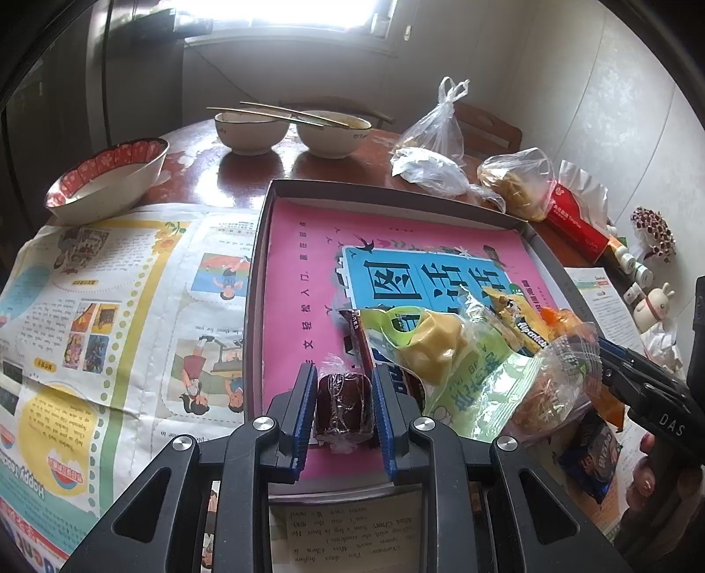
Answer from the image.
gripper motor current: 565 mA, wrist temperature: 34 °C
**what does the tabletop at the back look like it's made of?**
shiny reddish-brown wood

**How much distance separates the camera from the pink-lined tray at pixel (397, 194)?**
9.6 inches

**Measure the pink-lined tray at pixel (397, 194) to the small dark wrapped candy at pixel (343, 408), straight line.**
8.1 inches

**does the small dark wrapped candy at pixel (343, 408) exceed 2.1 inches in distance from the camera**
yes

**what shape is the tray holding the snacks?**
it's rectangular with a raised rim.

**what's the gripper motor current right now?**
the gripper motor current is 565 mA.

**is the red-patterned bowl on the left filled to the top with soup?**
no, it isn't

